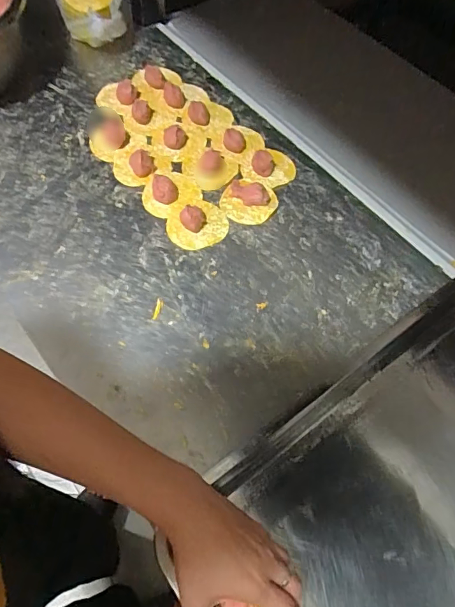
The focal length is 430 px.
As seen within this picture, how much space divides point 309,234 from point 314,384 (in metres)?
0.222

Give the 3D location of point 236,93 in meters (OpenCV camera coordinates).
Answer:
(0.014, -0.361, 0.747)

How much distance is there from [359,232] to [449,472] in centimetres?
60.0

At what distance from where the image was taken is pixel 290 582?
36.5 centimetres

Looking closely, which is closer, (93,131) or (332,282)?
(332,282)

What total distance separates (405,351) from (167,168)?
1.382ft

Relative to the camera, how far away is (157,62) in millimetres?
768

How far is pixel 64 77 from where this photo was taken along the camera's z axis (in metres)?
0.740

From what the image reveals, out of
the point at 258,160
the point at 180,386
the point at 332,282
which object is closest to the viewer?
the point at 180,386

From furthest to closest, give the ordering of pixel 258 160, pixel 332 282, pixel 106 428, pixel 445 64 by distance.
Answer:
1. pixel 445 64
2. pixel 258 160
3. pixel 332 282
4. pixel 106 428

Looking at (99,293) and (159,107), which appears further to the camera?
(159,107)

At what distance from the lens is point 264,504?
1.507 ft

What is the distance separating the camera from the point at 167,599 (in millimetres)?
1103

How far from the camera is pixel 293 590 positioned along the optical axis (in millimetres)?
365

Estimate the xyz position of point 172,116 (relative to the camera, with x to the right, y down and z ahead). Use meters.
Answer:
(-0.089, -0.303, 0.702)

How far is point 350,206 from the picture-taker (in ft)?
2.087

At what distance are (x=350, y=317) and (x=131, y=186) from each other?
14.19 inches

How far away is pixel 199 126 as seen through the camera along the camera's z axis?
69.0cm

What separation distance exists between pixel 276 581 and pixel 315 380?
0.688ft

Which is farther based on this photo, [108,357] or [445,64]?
[445,64]

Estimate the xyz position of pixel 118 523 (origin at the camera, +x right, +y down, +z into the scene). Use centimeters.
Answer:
(-26.6, 53.9, 106.2)

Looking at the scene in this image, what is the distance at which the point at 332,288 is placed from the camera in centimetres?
56.9

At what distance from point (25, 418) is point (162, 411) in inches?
7.68
